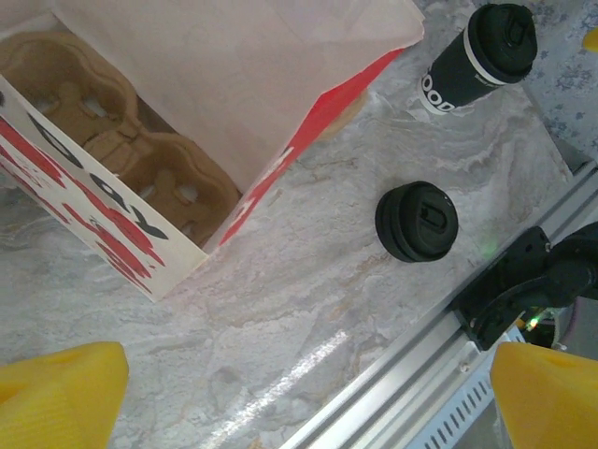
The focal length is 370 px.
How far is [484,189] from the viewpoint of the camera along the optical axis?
49.4 cm

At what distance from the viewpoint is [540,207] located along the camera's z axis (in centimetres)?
53.3

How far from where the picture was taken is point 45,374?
7.2 cm

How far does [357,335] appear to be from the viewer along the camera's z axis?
1.240 ft

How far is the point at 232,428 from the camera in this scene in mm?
314

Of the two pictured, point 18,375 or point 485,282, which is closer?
point 18,375

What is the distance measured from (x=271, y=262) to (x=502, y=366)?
282 millimetres

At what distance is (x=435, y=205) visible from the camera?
0.39 meters

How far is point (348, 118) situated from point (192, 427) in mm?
304

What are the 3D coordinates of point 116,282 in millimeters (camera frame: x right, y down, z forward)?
(-156, 47, 304)

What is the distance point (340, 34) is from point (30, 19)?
0.30m

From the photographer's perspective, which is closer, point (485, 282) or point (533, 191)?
point (485, 282)

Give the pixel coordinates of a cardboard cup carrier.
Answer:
[121,150]

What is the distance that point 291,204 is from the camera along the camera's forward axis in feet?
1.25

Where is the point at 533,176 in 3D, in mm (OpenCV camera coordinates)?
(343, -73, 541)

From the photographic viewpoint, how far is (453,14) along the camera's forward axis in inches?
21.66

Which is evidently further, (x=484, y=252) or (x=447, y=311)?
(x=484, y=252)

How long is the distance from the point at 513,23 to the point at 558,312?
0.38 metres
